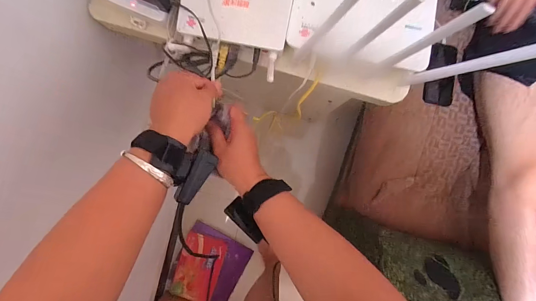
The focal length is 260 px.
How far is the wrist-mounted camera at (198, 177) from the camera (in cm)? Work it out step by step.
Edge pixels: (211, 151), (182, 204)
Actual size ≈ 7.3 cm
Size in pixels = √((211 - 182)² + (204 - 151)²) = 60 px
Depth = focal length · actual size / size in pixels = 260 · 7.3 / 60 = 31.6 cm
